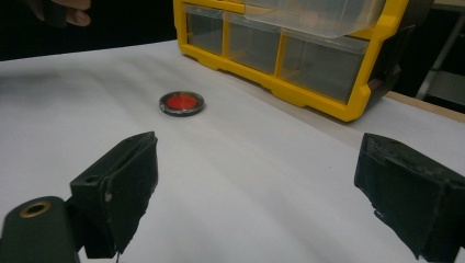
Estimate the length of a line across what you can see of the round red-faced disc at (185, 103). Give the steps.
Real size ≈ 6.1 cm
Edges: (159, 103), (204, 103)
Size in pixels = 204 - 159 = 45 px
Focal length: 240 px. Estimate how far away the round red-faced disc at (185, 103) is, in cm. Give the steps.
Depth = focal length * real size / size in pixels = 240 * 6.1 / 45 = 32.5 cm
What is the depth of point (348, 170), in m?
0.24
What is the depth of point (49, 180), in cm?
21.0
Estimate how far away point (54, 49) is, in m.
0.53
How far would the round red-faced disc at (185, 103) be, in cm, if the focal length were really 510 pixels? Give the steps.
Depth = focal length * real size / size in pixels = 510 * 6.1 / 45 = 69.1 cm
